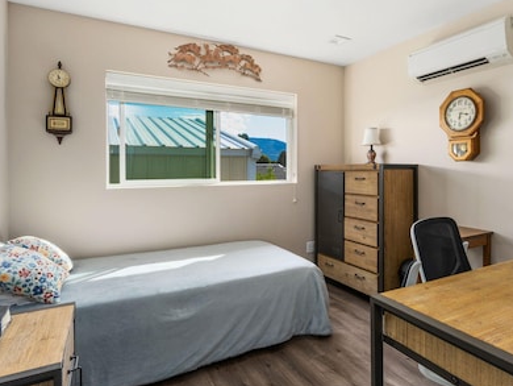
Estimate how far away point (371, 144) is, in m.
3.457
